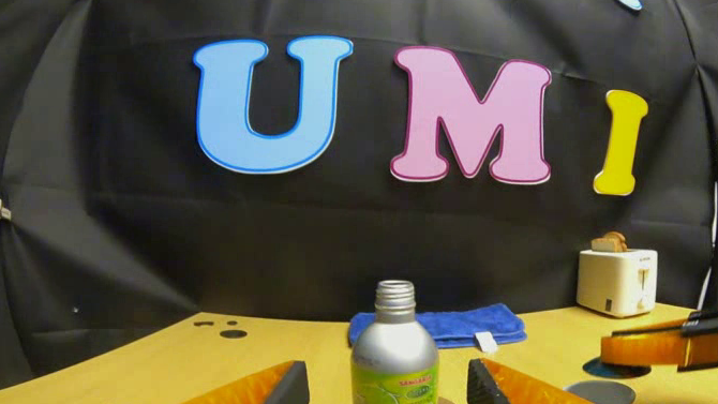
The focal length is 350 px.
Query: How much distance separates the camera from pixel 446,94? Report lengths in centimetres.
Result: 63.9
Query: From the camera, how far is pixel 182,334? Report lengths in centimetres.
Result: 52.0
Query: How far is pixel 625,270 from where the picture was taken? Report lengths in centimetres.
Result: 54.3
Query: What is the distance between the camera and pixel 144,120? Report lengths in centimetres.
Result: 62.4
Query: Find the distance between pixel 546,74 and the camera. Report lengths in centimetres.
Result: 64.0
